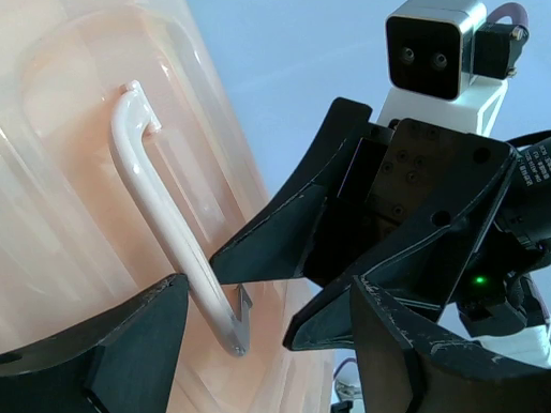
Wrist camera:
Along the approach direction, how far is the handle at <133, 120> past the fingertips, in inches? 1.8 inches
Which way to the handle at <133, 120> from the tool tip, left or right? Left
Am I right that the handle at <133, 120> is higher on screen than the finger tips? Yes
